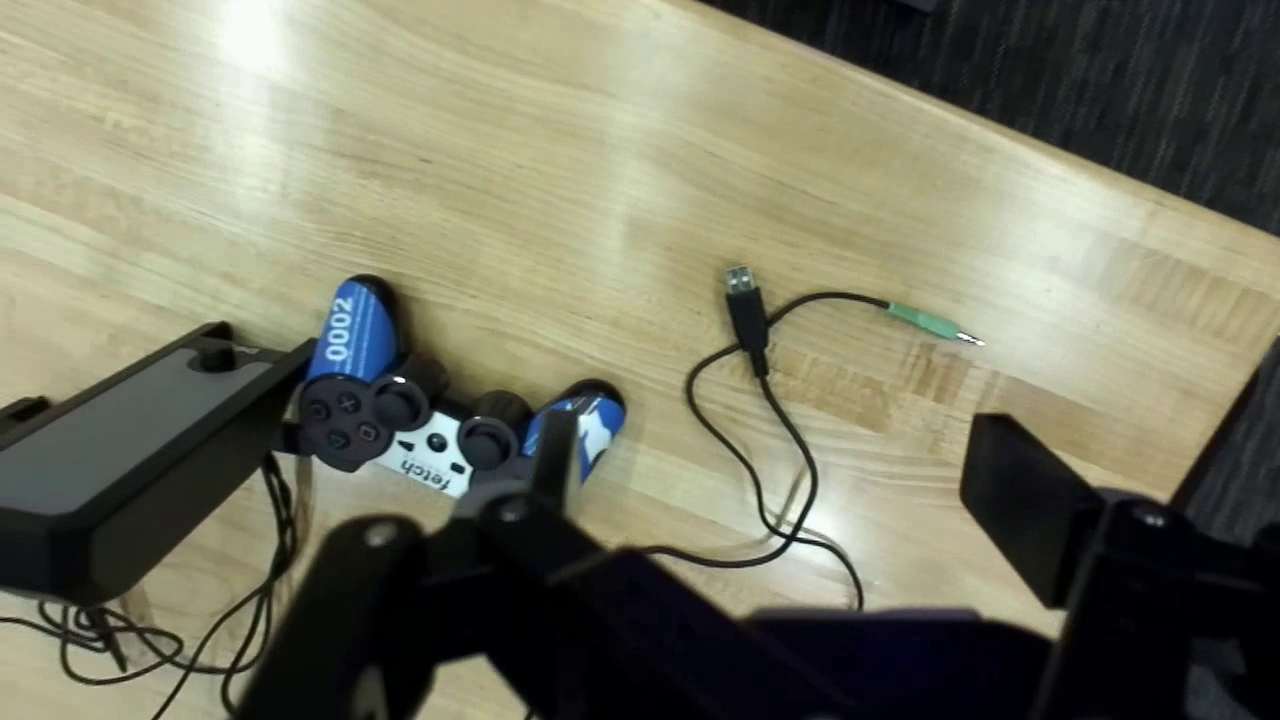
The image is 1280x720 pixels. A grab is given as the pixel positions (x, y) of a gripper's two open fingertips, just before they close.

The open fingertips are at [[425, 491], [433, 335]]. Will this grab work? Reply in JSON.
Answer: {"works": true}

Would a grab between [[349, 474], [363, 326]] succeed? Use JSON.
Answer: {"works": false, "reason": "slips"}

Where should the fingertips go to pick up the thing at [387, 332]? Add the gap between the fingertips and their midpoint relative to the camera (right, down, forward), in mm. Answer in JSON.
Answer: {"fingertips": [[393, 483], [441, 328]], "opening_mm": 88, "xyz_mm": [-112, 23, 365]}

